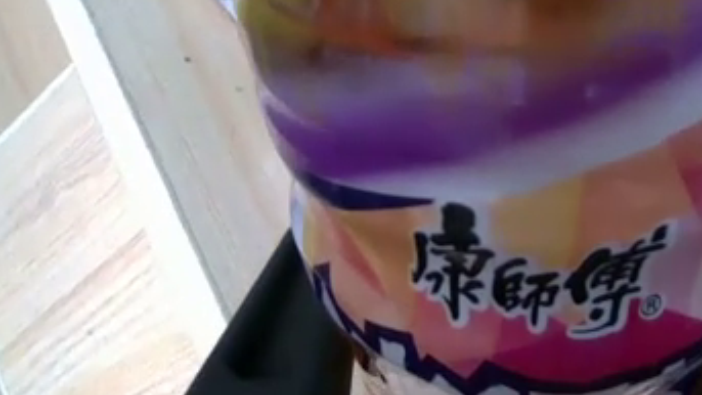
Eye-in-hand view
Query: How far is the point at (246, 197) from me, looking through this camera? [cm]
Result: 35.3
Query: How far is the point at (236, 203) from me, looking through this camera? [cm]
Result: 34.5
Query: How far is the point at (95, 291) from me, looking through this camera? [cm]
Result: 33.8
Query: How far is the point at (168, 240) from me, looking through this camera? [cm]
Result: 30.8
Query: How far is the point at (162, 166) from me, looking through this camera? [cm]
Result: 32.1
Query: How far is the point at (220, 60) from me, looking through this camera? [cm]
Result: 41.0
